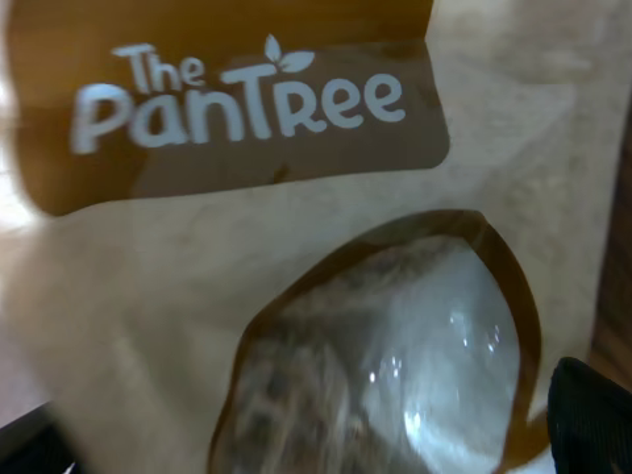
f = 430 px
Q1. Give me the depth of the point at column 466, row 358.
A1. 10.9 cm

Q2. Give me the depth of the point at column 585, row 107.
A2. 9.3 cm

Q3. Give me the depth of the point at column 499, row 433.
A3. 11.1 cm

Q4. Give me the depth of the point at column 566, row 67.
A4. 9.0 cm

